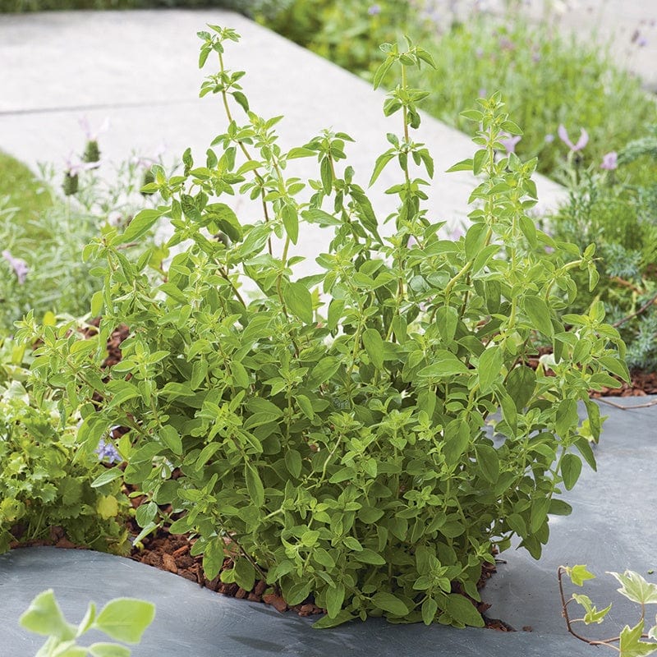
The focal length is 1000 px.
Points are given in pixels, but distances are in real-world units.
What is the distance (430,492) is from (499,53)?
5007mm

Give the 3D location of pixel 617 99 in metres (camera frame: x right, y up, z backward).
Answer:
(1.59, 1.26, -5.52)

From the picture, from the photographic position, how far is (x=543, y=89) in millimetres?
5742

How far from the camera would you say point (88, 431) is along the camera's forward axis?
164 centimetres

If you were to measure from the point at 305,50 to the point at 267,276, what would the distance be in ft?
18.0

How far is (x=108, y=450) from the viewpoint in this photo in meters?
2.13

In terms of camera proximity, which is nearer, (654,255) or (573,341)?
(573,341)

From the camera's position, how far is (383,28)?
23.5 feet

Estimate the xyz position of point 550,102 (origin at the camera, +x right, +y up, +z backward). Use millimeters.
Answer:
(1221, 1244, -5520)

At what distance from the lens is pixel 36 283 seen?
3.34 metres

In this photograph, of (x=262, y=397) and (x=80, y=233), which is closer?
(x=262, y=397)

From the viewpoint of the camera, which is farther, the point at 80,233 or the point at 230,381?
the point at 80,233

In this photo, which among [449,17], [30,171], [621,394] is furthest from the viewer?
[449,17]

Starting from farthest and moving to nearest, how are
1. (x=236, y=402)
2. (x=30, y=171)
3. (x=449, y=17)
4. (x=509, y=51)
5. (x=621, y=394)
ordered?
(x=449, y=17), (x=509, y=51), (x=30, y=171), (x=621, y=394), (x=236, y=402)

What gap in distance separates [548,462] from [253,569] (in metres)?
0.56

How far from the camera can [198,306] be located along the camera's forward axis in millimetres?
1723

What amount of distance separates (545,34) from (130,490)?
538cm

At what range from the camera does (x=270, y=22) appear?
25.5 ft

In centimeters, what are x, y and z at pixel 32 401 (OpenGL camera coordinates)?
(-63, -15, -213)

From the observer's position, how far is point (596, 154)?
511cm

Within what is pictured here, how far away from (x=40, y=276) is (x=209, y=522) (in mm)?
1641

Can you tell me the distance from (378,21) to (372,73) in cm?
103

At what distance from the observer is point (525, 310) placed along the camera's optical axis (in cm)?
150
